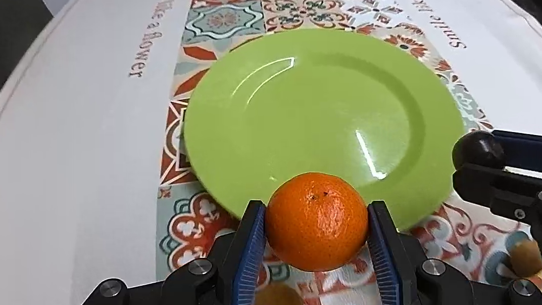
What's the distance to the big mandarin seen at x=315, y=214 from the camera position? 10.2 cm or so.
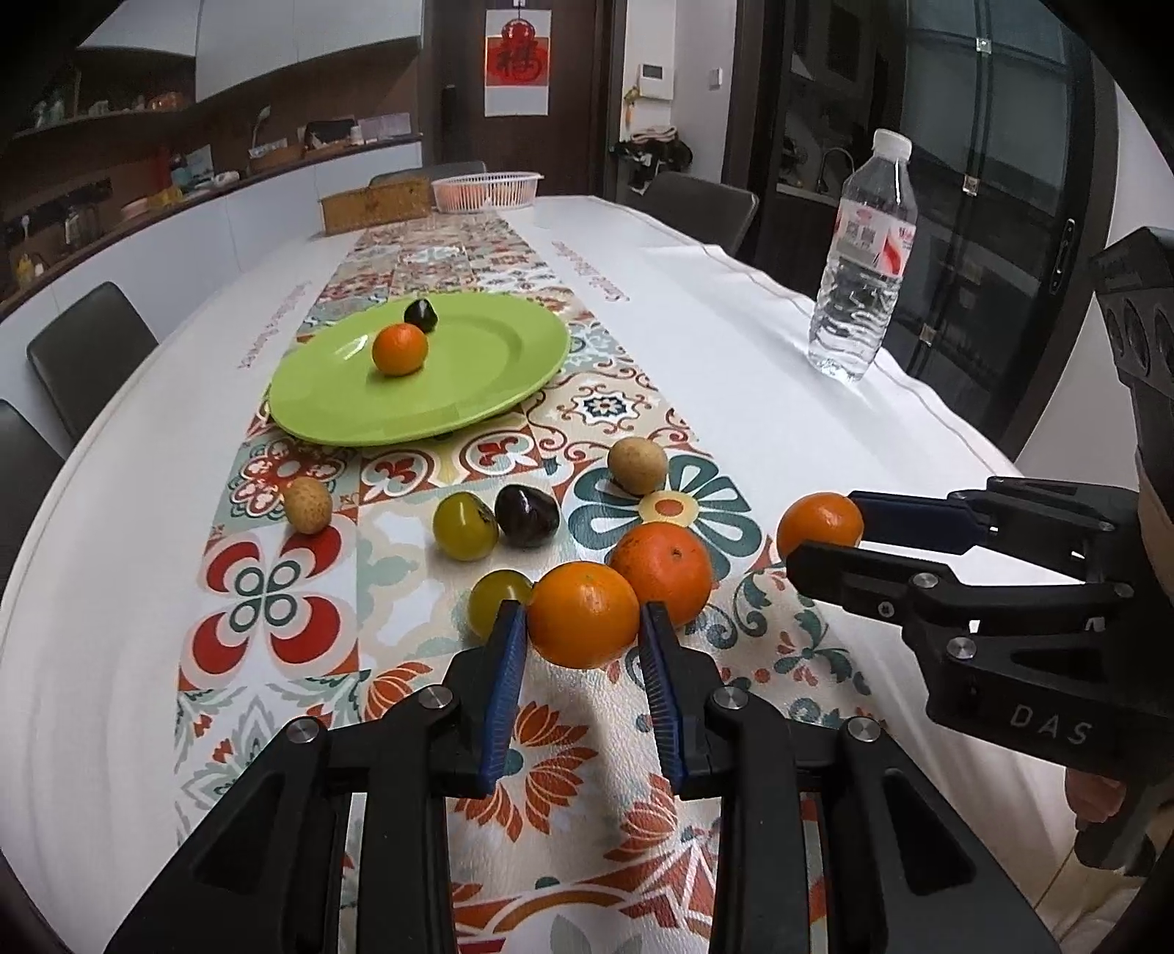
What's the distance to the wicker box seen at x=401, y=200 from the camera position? 78.8 cm or so.
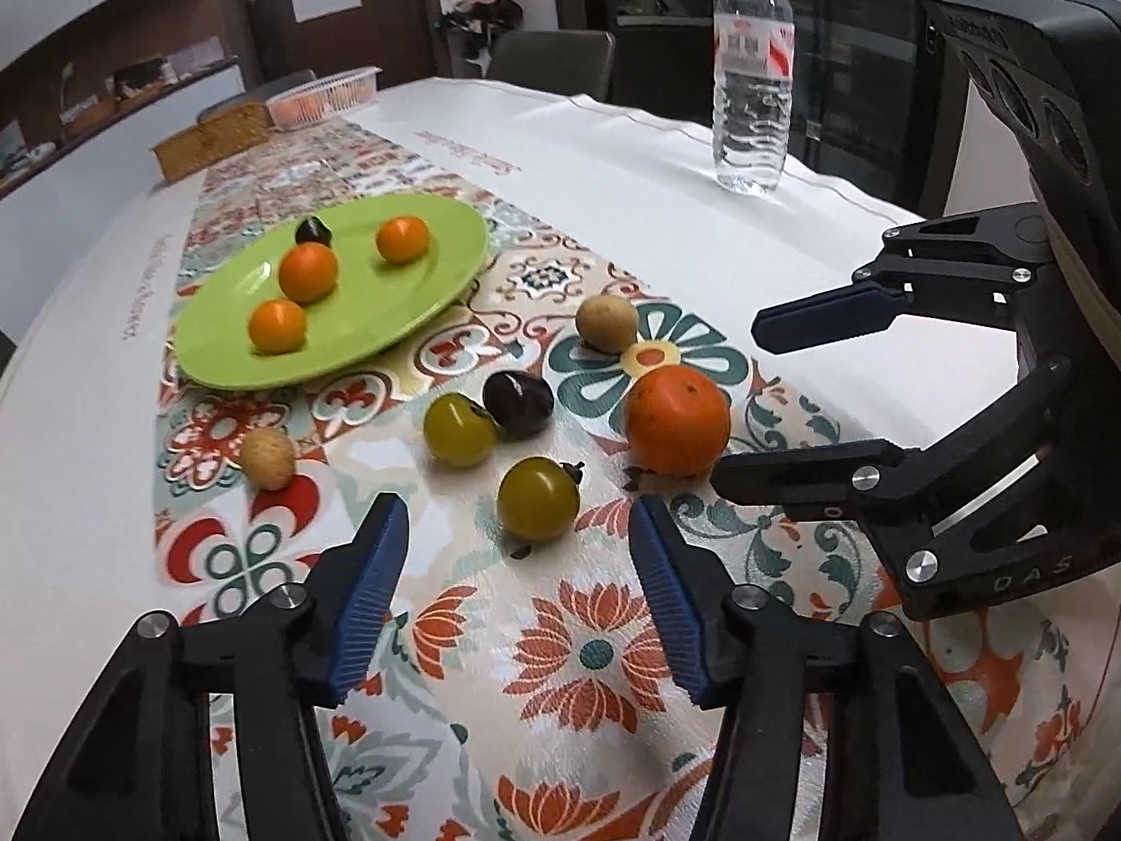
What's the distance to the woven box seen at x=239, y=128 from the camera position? 78.5 cm or so.
